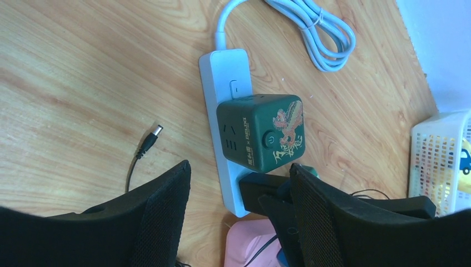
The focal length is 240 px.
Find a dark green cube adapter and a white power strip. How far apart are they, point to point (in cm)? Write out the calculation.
Dark green cube adapter: at (260, 122), depth ≈ 18.0 cm
White power strip: at (224, 68), depth ≈ 22.3 cm
Difference across the image ≈ 6.1 cm
Depth difference = 22.3 - 18.0 = 4.3 cm
Distance = √(difference across the image² + depth difference²) = √(6.1² + 4.3²) = 7.5 cm
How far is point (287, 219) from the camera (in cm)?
20.0
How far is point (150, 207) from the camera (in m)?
0.086
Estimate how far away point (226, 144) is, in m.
0.220
